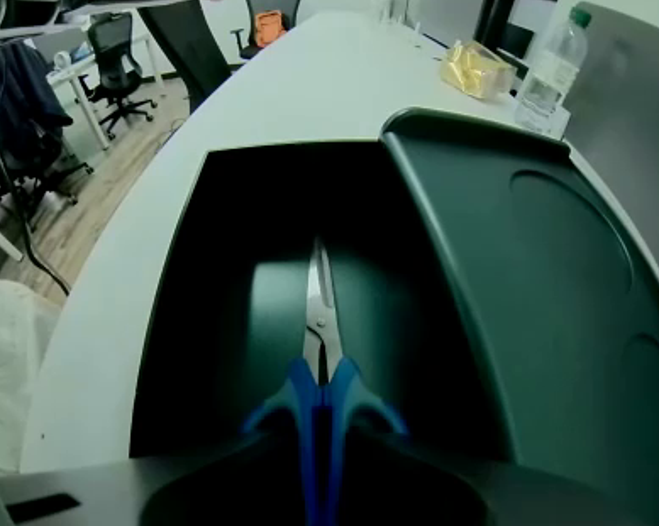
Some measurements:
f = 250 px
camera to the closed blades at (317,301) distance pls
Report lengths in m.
Looks like 0.148 m.
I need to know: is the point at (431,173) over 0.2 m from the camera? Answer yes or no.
no
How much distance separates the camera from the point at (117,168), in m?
Around 1.463 m.
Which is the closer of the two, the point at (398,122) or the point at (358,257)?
Closer: the point at (398,122)
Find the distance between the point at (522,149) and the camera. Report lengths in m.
About 0.134 m from the camera.
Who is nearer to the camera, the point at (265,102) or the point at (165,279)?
That would be the point at (165,279).
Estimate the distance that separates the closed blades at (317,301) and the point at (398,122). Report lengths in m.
roughly 0.108 m
